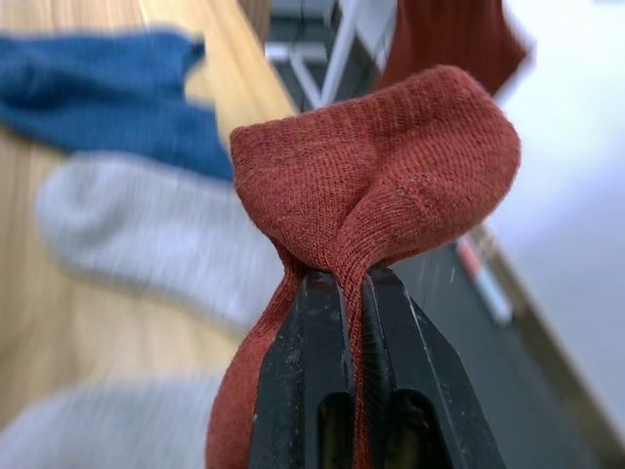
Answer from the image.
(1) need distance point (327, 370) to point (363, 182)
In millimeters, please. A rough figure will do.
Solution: 54 millimetres
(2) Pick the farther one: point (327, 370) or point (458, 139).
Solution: point (458, 139)
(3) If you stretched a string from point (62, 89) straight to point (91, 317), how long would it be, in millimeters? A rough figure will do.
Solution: 174 millimetres
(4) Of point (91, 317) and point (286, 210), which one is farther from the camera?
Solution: point (91, 317)
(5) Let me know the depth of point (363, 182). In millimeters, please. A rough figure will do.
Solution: 100 millimetres
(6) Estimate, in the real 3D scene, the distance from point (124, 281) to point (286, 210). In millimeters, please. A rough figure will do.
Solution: 161 millimetres
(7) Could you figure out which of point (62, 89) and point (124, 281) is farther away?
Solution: point (62, 89)
